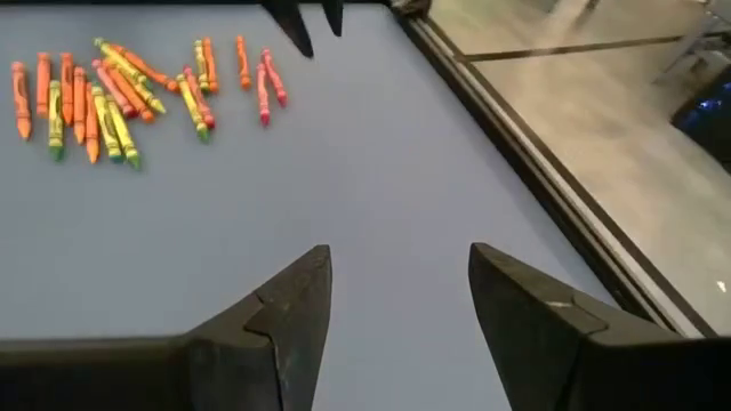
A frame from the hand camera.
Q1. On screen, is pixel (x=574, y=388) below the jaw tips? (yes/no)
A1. Yes.

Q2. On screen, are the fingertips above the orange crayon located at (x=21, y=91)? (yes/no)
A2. No.

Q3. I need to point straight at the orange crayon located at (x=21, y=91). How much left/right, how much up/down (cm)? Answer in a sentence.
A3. The end effector points straight at the orange crayon located at (x=21, y=91) after shifting 30.1 centimetres to the left and 3.4 centimetres up.

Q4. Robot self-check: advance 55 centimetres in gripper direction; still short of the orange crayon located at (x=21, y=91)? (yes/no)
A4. No

